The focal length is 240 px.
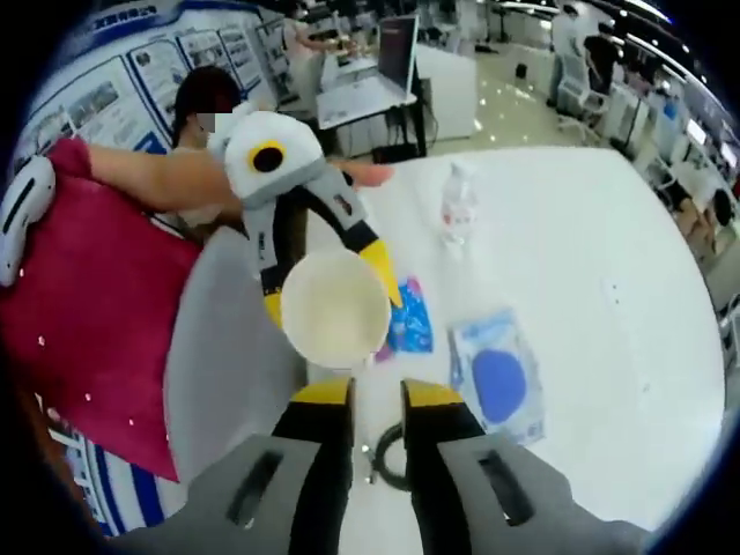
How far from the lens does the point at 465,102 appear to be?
1.63 meters

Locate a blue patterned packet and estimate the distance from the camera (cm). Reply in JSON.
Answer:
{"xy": [407, 323], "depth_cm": 36.1}

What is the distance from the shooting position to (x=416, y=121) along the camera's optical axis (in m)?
0.76

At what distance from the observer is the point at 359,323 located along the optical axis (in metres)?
0.14

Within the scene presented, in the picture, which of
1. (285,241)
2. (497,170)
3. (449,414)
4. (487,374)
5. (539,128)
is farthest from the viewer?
(539,128)

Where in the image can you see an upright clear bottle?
(458,206)

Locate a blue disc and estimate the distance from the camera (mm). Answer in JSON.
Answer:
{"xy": [497, 376], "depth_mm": 301}

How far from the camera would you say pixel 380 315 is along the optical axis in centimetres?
14.3

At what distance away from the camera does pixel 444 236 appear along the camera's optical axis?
0.44 meters

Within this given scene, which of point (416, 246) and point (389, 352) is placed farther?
point (416, 246)

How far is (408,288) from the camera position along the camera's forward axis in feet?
1.28

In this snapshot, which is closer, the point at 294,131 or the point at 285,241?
the point at 294,131

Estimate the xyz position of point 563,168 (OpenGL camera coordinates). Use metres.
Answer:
(0.552, 0.307, -0.512)

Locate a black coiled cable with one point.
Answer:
[387,457]

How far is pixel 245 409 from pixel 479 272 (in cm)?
45.4

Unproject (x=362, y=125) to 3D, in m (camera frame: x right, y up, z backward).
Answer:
(-0.102, 1.212, -1.758)

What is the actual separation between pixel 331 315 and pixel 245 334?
0.887 ft

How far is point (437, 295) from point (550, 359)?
22.5 cm

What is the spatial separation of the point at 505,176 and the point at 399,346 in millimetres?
494

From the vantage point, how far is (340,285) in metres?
0.15

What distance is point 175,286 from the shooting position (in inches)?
10.20
